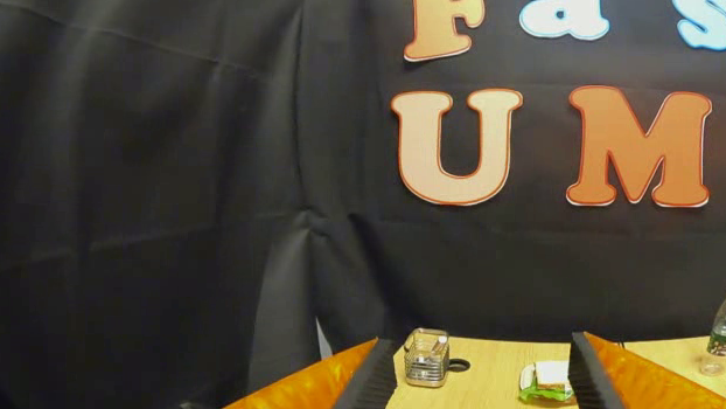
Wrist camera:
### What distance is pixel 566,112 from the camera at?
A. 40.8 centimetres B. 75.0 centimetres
B

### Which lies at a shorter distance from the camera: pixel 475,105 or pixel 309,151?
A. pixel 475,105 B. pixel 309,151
A

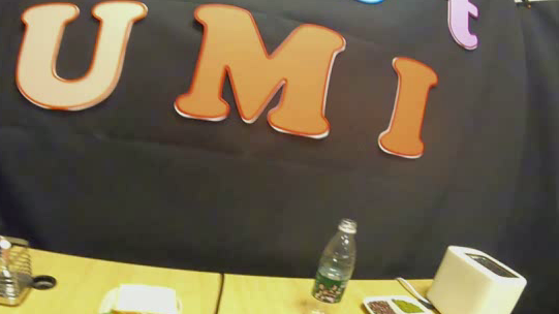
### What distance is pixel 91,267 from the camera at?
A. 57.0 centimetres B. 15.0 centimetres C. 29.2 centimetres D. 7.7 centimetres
A

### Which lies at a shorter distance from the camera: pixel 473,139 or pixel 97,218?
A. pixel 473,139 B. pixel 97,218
B

